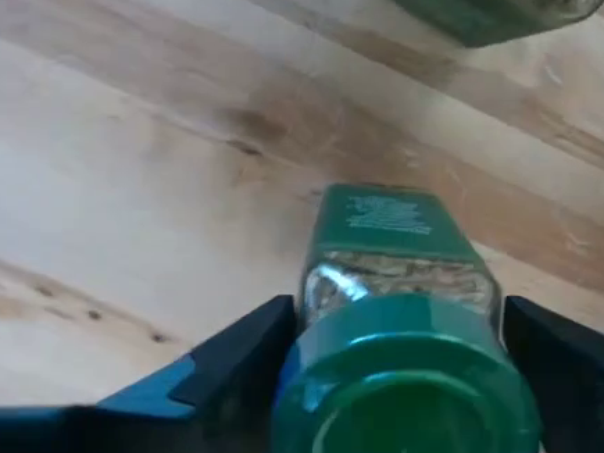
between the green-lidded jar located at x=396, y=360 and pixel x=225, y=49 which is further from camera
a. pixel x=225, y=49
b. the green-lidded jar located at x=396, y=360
a
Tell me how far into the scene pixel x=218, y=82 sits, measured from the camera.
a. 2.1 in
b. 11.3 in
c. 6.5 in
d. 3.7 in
c
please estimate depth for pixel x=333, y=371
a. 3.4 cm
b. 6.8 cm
b
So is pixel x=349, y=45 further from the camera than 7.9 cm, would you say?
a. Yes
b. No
a
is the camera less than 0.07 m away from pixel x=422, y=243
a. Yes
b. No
b
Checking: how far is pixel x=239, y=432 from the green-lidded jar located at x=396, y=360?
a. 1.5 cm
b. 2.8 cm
b
